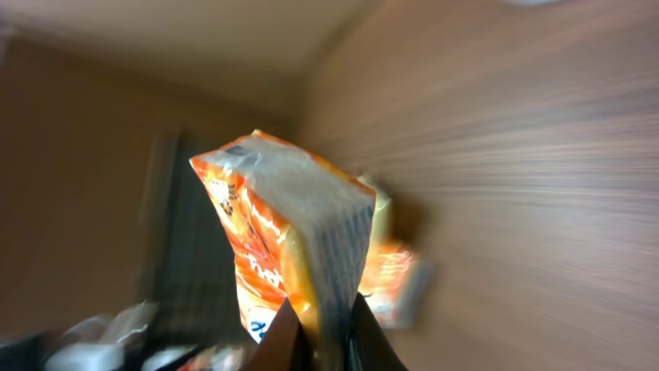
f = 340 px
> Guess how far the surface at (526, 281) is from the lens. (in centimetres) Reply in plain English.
Relative to the camera, the surface at (526, 281) sits at a depth of 21.9 cm.
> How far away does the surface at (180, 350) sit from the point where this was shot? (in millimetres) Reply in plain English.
From where the picture was taken, the surface at (180, 350) is about 372 mm away.
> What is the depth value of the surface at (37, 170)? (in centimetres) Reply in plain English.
From where the picture was taken, the surface at (37, 170) is about 75.5 cm away.
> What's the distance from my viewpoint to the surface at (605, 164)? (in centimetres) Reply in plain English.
The depth of the surface at (605, 164) is 18.5 cm.
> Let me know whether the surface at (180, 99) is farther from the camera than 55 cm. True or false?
true
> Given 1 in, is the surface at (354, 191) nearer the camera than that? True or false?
false
